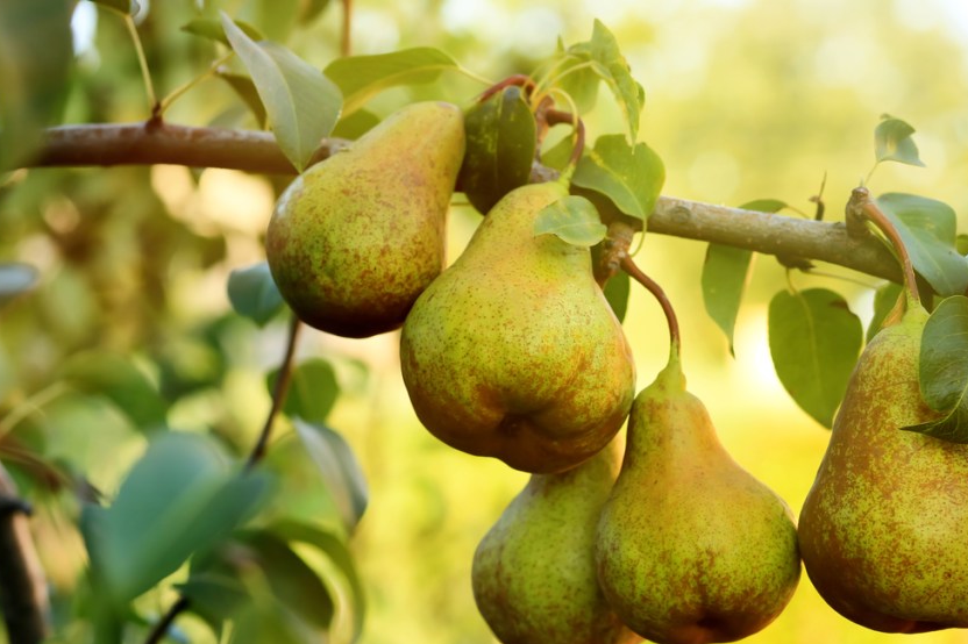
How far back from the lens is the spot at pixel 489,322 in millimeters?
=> about 544 mm
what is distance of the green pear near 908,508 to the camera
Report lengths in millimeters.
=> about 539 mm
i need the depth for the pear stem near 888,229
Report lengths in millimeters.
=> about 574 mm
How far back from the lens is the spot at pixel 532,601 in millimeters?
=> about 608 mm
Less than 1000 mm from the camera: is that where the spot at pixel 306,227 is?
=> yes
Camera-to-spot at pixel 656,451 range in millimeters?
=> about 596 mm
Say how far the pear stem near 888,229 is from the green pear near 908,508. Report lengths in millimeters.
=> about 97 mm
